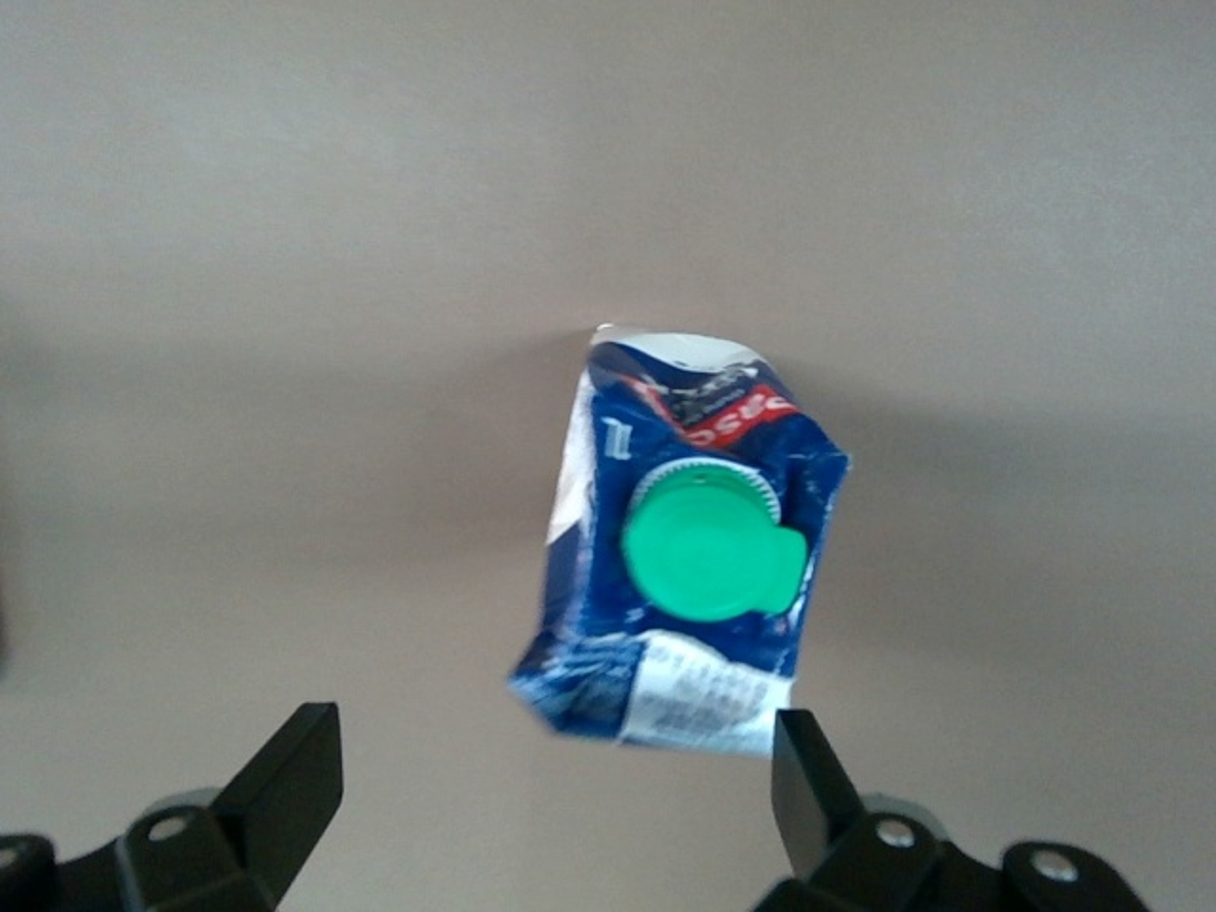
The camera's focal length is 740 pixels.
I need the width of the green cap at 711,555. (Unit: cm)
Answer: Roughly 3.7 cm.
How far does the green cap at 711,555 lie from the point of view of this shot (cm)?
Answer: Roughly 15.1 cm.
